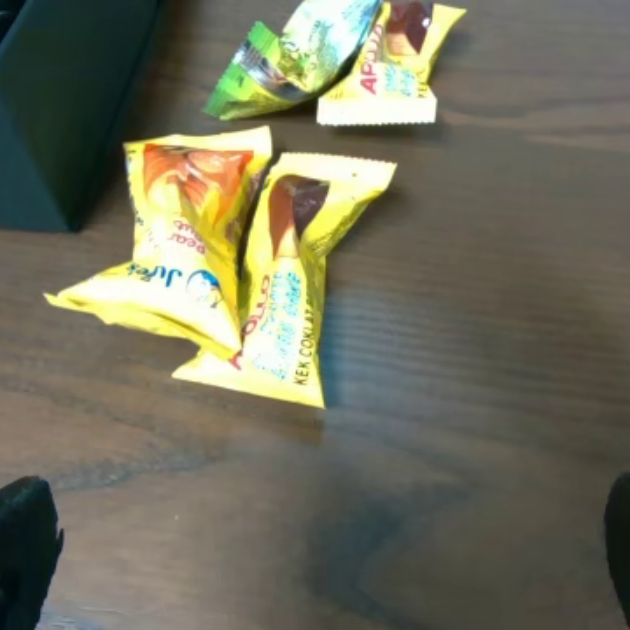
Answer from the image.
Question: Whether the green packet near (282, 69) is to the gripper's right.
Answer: no

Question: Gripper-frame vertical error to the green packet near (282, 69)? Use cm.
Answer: 6.5 centimeters up in the tool frame.

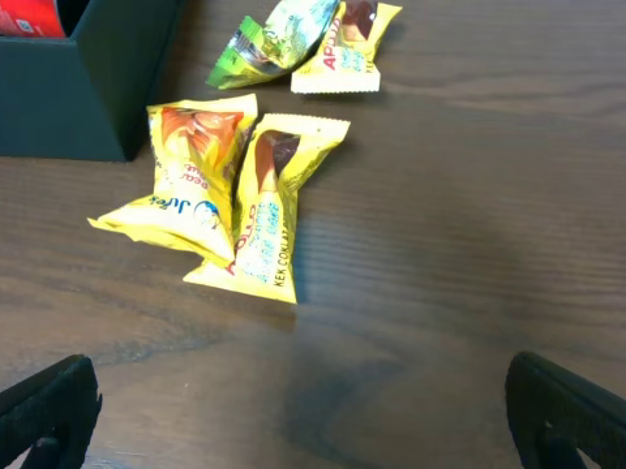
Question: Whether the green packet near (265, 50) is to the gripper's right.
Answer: no

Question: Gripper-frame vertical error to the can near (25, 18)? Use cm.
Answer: 8.1 centimeters up in the tool frame.

